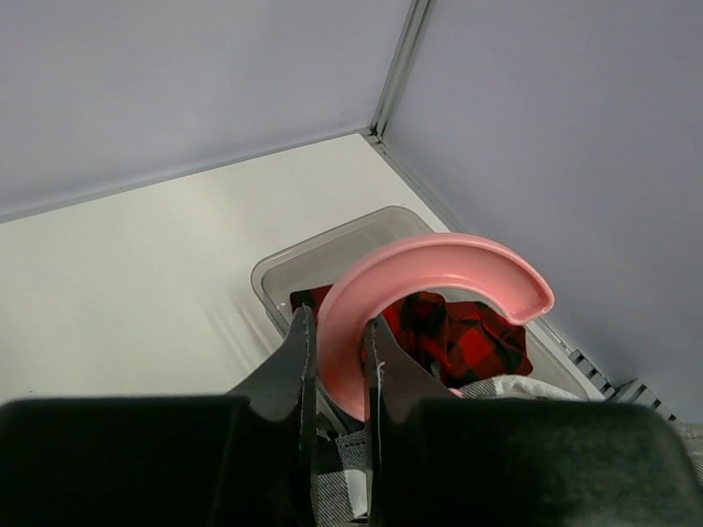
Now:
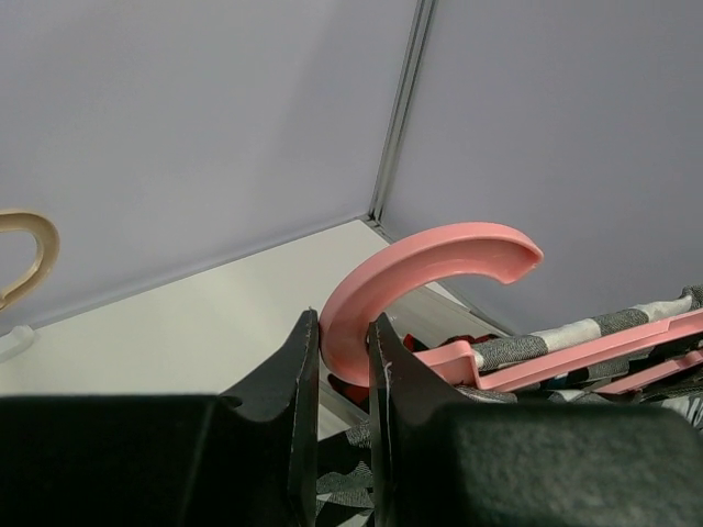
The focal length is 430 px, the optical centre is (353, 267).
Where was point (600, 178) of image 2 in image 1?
[655, 115]
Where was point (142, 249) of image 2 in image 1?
[95, 149]
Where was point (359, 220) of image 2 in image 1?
[359, 134]
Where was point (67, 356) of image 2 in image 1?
[4, 268]
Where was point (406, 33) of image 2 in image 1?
out of view
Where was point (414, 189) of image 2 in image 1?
[426, 104]
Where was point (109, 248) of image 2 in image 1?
[52, 144]
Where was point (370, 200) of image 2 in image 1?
[374, 112]
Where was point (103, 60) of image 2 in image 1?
out of view
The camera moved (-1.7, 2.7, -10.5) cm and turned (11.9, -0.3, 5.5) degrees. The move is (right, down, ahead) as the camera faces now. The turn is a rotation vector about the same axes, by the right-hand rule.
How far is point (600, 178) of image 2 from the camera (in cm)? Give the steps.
Match in image 1: (655, 115)
Lens distortion: small
With the camera's turn undone = (655, 115) rotated by (-11.9, 0.3, -5.5) degrees = (631, 183)
Shift in x = 631 - 600 = 31 px
Pixels from centre = 631 - 353 = 278 px
Depth = (focal length × move right - pixels from centre × move ahead) / shift = (430 × (-1.7) - 278 × (-10.5)) / 31 = (-731 - (-2919)) / 31 = 2188 / 31 = 70.6 cm
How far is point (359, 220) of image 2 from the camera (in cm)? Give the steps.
Match in image 1: (359, 134)
Lens distortion: small
With the camera's turn undone = (359, 134) rotated by (-11.9, 0.3, -5.5) degrees = (353, 227)
Shift in y = 227 - 220 = 7 px, too small to triangulate
Depth ≈ 114.4 cm
